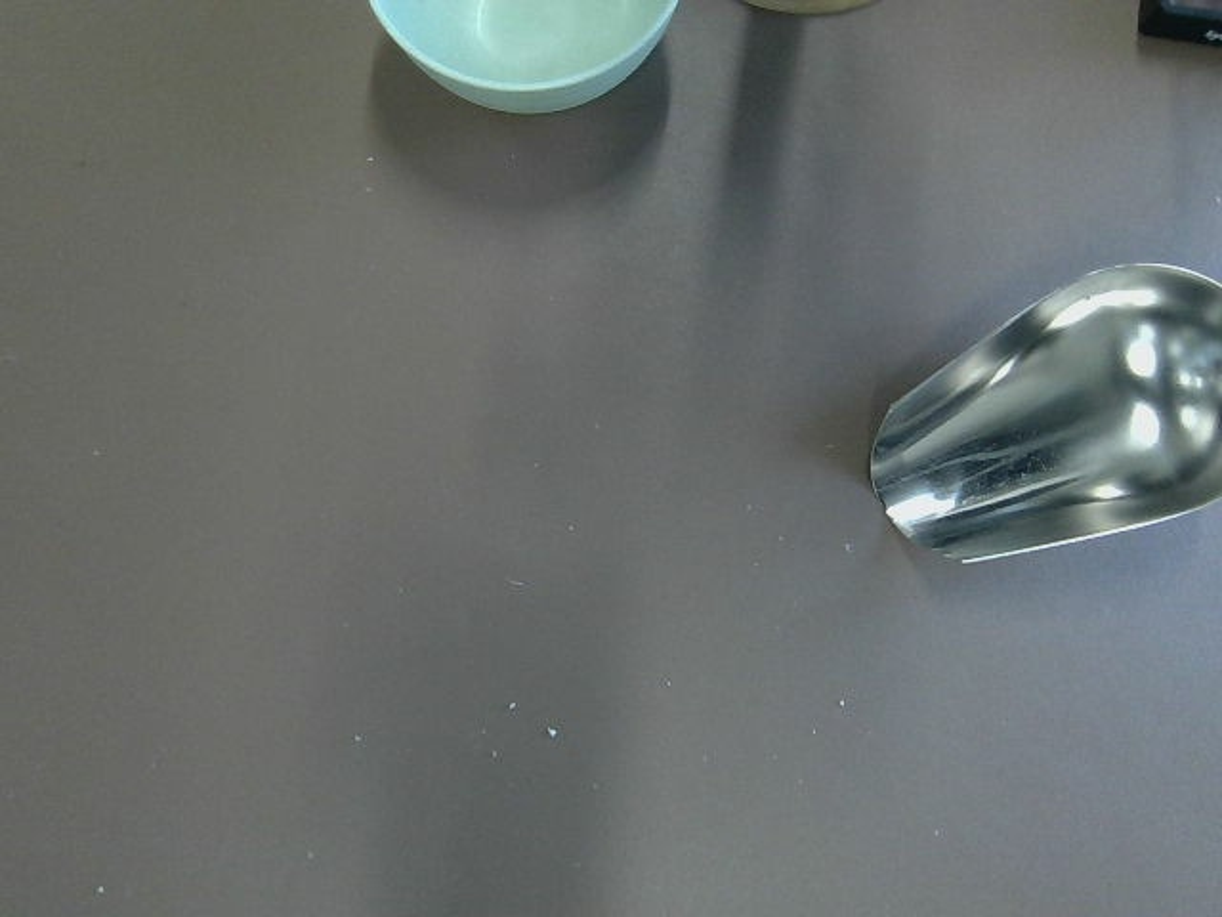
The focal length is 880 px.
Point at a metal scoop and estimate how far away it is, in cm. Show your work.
Position in the image: (1072, 428)
Edges: (1030, 307), (1081, 539)
Size in pixels = √((1081 - 1030)² + (539 - 307)²) = 238 px
True size ≈ 9.6 cm
Depth = focal length × true size / size in pixels = 880 × 9.6 / 238 = 35.5 cm
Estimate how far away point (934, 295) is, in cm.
38.1
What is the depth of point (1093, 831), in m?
0.348
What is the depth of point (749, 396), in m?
0.377
